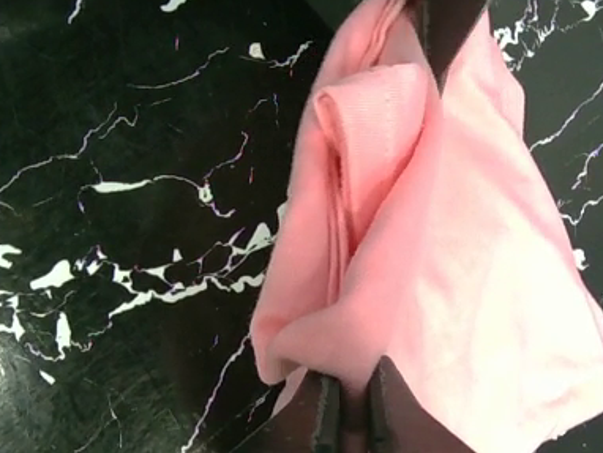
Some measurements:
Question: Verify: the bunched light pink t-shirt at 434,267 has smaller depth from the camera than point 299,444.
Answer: Nope.

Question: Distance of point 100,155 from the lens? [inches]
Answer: Depth: 8.9 inches.

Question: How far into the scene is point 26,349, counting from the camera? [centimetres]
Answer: That's 22.0 centimetres.

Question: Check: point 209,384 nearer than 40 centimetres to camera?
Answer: Yep.

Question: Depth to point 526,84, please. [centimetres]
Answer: 29.3 centimetres from the camera.

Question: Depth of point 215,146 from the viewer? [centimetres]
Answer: The depth is 24.1 centimetres.

